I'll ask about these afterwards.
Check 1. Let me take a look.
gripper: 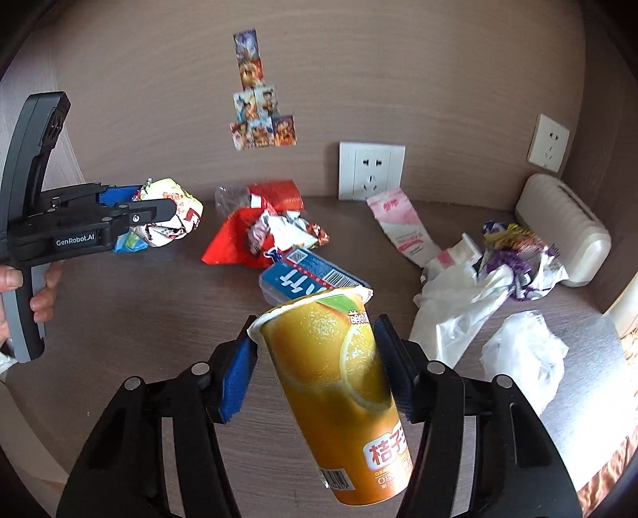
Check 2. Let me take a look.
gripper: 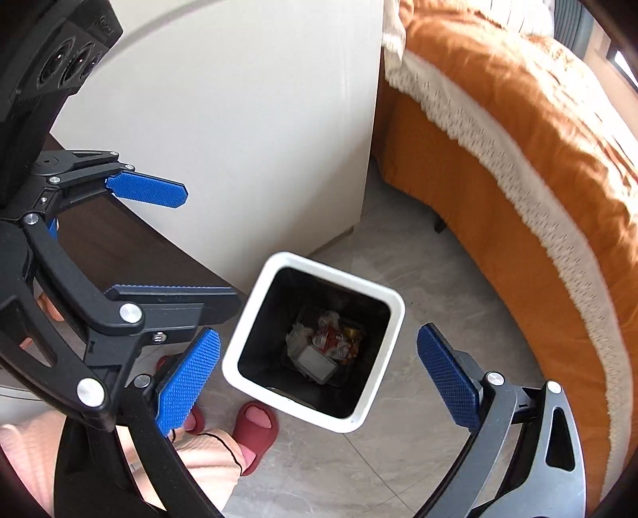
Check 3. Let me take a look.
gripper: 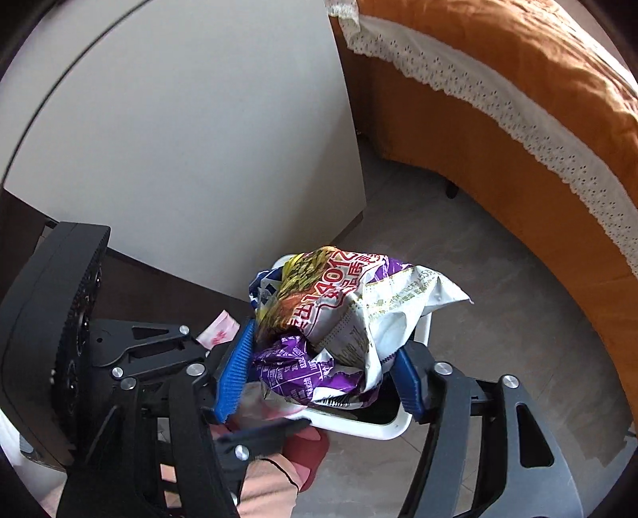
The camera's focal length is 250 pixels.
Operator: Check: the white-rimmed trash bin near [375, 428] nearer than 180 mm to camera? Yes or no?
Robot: No
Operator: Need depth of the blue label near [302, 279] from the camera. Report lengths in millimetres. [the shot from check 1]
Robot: It's 199 mm away.
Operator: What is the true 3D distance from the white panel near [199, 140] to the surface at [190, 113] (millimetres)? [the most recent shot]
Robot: Around 30 mm, point to point.
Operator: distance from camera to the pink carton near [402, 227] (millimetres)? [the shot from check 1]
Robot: The depth is 278 mm.
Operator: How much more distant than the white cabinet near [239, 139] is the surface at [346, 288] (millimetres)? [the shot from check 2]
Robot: Around 120 mm, I think.
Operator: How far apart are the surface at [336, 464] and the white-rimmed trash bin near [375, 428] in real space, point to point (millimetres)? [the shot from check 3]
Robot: Around 377 mm.
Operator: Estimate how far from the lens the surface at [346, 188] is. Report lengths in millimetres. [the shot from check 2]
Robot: 428 mm.
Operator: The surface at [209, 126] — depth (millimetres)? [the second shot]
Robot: It's roughly 184 mm from the lens.
